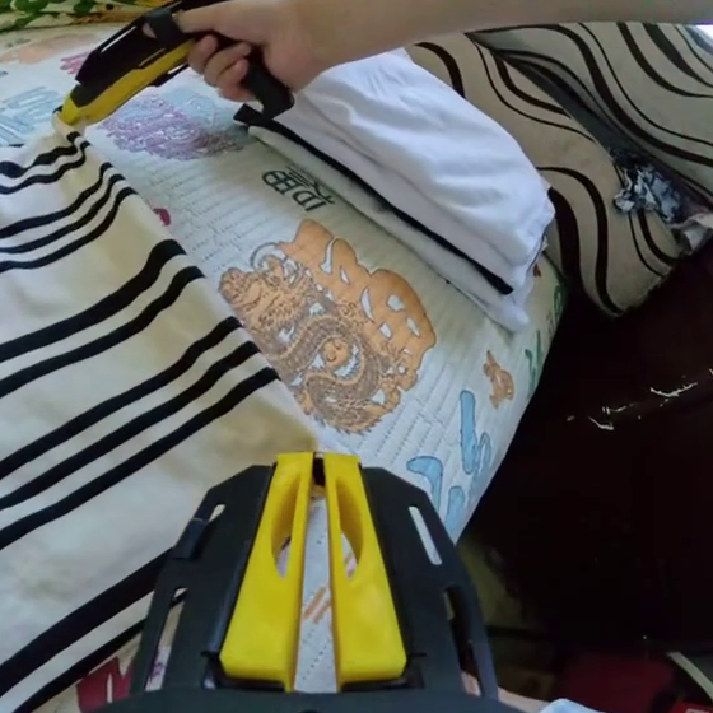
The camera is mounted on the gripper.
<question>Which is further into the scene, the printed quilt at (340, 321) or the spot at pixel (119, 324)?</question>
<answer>the printed quilt at (340, 321)</answer>
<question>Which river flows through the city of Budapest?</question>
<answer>The Danube flows through Budapest.</answer>
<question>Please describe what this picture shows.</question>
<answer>Two black and yellow hand-held grippers are being used on a cream cloth with black stripes, which lies on a printed quilted bed cover beside a pile of folded white fabric and cushions with wavy stripes.</answer>
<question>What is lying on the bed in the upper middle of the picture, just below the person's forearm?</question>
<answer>It is a stack of folded fabric items, mostly white.</answer>
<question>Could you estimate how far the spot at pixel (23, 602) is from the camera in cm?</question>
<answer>6.6 centimetres</answer>
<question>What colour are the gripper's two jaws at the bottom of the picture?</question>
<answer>Bright yellow</answer>
